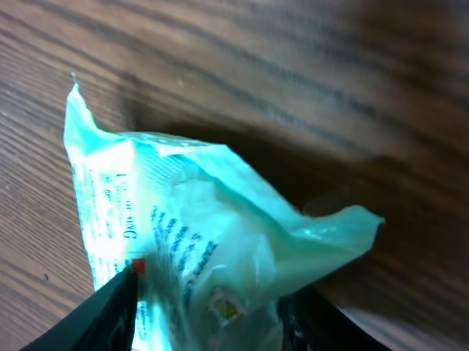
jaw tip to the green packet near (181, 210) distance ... 2.9 cm
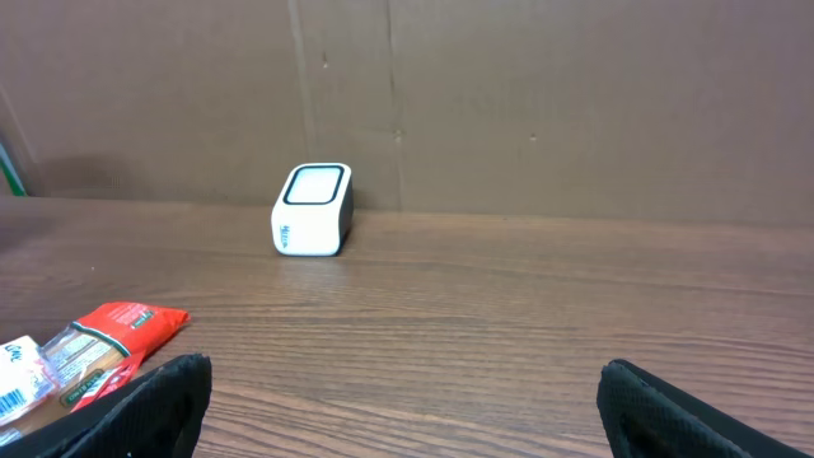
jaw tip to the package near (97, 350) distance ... 36.2 cm
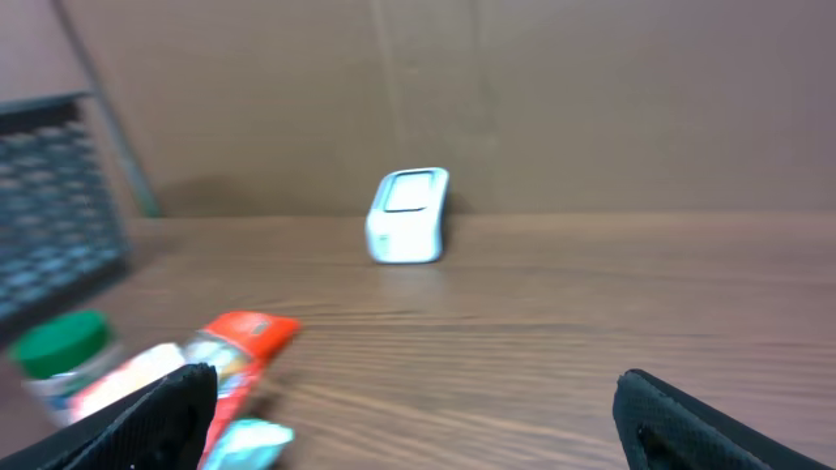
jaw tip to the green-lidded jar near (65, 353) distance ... 39.0 cm
